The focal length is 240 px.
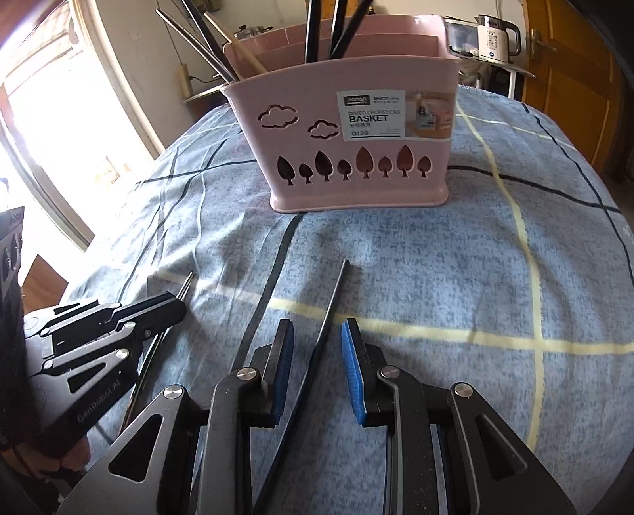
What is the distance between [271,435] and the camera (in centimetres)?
10.1

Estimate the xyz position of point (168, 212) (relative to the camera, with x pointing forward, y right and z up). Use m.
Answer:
(0.236, -0.167, 0.060)

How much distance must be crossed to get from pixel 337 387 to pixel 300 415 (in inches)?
0.94

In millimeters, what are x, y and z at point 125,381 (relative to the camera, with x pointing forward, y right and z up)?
(80, -90, -55)

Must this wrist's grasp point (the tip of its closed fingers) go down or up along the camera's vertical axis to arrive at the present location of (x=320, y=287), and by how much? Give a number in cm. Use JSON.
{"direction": "up", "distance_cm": 2.4}

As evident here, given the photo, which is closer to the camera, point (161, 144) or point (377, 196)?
point (377, 196)

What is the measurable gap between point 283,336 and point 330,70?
13.7 cm

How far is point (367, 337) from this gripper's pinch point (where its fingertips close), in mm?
27

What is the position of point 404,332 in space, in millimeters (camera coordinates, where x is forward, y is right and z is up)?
(118, 46, -34)

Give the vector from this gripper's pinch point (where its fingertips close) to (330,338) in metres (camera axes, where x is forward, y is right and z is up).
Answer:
(-0.005, 0.007, -0.002)

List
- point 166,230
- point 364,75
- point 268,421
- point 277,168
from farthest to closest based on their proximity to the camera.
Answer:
point 166,230, point 277,168, point 364,75, point 268,421

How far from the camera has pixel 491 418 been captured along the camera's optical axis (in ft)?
0.160

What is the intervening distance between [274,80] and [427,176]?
11.8cm

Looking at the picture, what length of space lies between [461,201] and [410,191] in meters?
0.042

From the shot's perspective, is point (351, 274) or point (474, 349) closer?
point (474, 349)

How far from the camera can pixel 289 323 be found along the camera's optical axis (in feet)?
0.384

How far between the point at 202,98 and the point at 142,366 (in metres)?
1.623

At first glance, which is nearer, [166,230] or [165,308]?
[165,308]

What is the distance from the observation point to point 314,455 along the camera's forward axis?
9.2 centimetres

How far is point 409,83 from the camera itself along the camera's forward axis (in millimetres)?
98

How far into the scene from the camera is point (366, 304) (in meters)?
0.132

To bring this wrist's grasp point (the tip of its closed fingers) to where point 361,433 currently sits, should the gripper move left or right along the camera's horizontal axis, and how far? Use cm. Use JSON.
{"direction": "right", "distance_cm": 2.1}

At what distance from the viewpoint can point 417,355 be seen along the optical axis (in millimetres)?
109

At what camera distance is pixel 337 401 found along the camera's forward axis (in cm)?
10.6

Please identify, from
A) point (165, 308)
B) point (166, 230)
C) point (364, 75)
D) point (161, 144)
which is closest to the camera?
point (364, 75)

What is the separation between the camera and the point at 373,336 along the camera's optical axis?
121 mm

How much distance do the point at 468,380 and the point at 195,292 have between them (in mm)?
180
